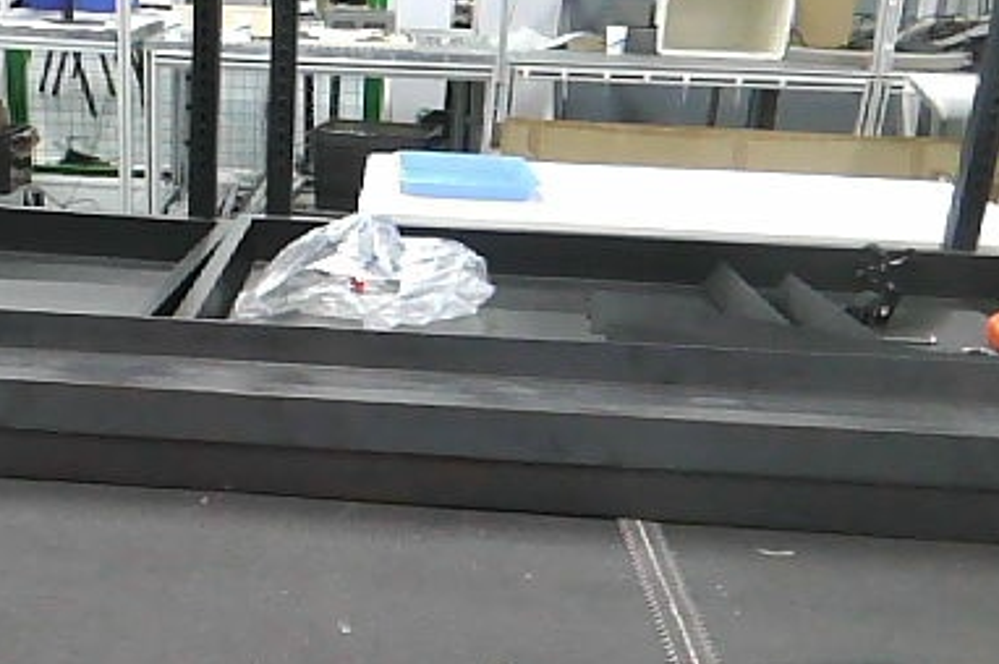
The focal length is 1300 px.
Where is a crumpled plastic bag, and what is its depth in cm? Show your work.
Position in the image: (375, 278)
Edges: (262, 271), (487, 271)
Span in the image = 487 - 262 = 225 px
Actual span: about 29.6 cm
Depth = focal length * actual span / span in the image = 1300 * 29.6 / 225 = 171.0 cm
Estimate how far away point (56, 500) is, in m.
0.903
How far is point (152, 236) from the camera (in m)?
1.803
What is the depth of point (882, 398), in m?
1.124
